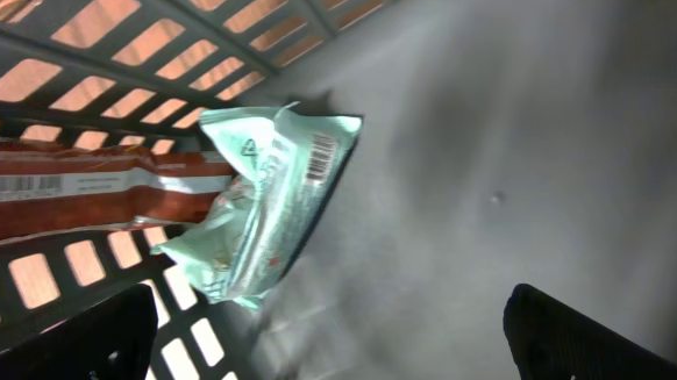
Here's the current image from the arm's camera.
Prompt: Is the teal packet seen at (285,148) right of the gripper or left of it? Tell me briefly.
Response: Confirmed: left.

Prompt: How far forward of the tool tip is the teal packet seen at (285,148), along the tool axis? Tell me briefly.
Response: Something like 3.8 in.

